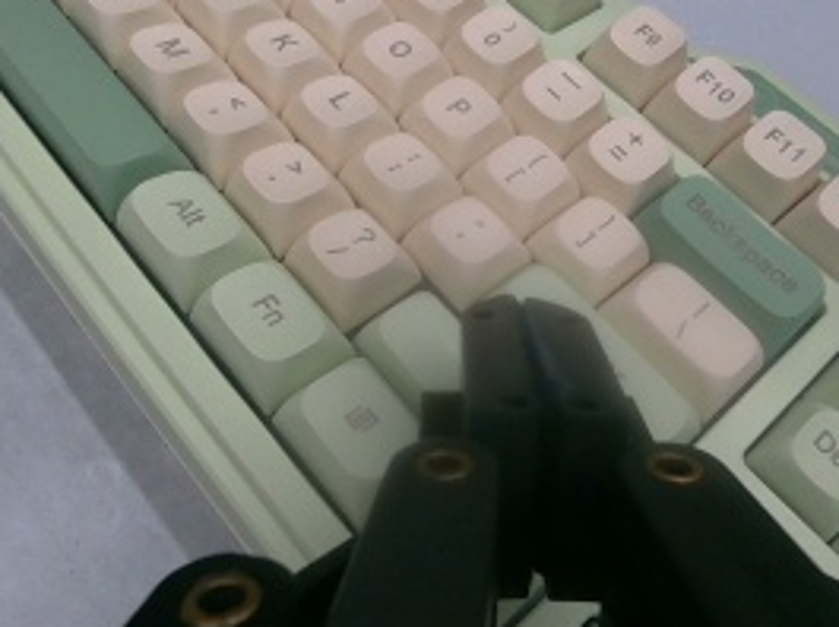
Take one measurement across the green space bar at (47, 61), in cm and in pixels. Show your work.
Real span ≈ 1.8 cm
Edges: (6, 95), (80, 36)
Span in pixels = √((80 − 6)² + (95 − 36)²) = 95 px
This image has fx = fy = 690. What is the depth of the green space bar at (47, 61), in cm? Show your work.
Depth = focal length × real span / span in pixels = 690 × 1.8 / 95 = 13.1 cm
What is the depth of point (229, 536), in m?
0.118
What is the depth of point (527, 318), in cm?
9.5
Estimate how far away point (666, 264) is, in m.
0.125
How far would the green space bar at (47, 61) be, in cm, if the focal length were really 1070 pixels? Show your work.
Depth = focal length × real span / span in pixels = 1070 × 1.8 / 95 = 20.3 cm
